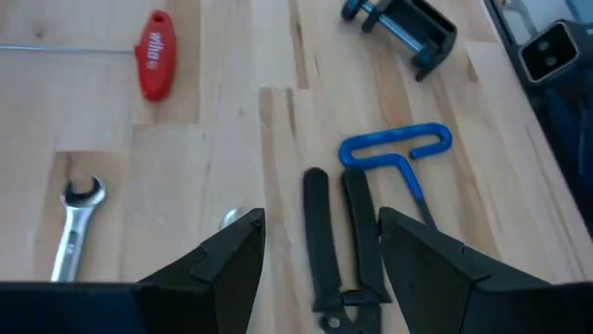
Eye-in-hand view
If the image were flipped top to bottom before planning, on which side, left or right, would the blue-handled hex key at (397, 155) appear?

right

If a right-to-left scan line sweeps across the photo, does it pass the gripper after or before the blue-handled hex key at (397, 155)?

after

If you spun the picture half a turn, which of the black clamp or the blue-handled hex key at (397, 155) would sit higher in the frame?

the blue-handled hex key

